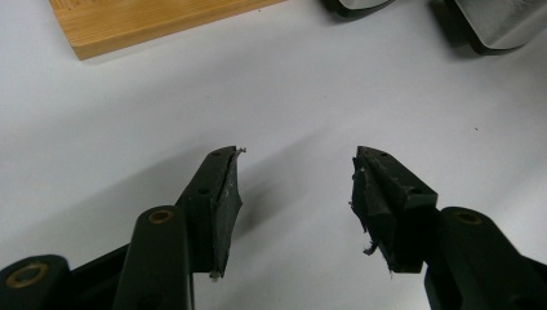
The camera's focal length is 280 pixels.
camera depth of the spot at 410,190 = 0.071 m
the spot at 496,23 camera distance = 0.188 m
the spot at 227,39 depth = 0.154 m
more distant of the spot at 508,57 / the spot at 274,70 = the spot at 508,57
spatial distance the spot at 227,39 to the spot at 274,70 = 0.030 m
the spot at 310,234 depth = 0.139 m
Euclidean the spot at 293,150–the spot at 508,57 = 0.201 m
